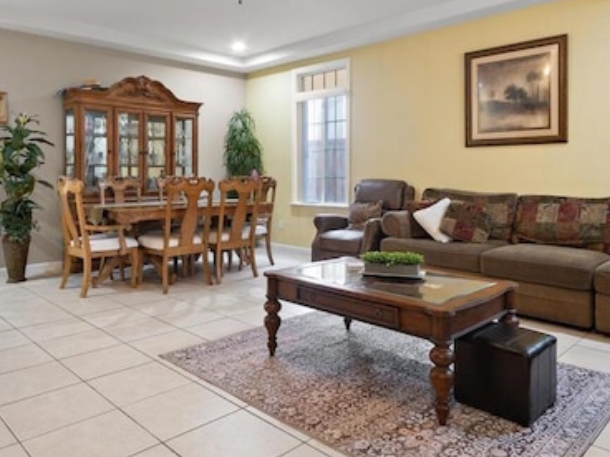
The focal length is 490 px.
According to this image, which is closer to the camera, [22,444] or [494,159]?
[22,444]

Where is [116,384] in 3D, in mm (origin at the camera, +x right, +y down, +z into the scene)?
(-979, 803, 2616)

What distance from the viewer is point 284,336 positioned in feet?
10.9

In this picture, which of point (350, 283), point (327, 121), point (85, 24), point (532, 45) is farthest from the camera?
point (327, 121)

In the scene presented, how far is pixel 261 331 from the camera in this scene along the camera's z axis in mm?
3420

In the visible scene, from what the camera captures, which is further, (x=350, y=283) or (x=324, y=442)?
(x=350, y=283)

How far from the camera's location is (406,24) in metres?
4.97

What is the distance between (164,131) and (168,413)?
447cm

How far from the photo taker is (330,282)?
2691mm

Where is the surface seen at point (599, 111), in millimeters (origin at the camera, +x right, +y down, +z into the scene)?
(2483, -996, 4047)

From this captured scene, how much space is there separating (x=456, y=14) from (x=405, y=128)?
131 centimetres

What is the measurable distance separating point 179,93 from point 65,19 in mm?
1763

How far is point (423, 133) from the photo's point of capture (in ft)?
17.2

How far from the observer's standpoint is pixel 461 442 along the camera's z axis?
2.08 metres

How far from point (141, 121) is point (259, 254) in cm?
229

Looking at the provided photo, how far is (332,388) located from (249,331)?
101 centimetres

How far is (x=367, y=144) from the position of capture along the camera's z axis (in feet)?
19.0

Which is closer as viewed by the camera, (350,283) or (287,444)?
(287,444)

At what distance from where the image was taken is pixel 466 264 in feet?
13.0

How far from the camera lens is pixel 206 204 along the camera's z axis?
4978mm

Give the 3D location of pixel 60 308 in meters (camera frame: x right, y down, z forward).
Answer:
(-1.98, 0.64, 4.01)

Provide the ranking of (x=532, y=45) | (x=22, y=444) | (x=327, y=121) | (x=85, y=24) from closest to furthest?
(x=22, y=444) → (x=532, y=45) → (x=85, y=24) → (x=327, y=121)

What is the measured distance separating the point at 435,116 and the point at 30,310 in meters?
4.20
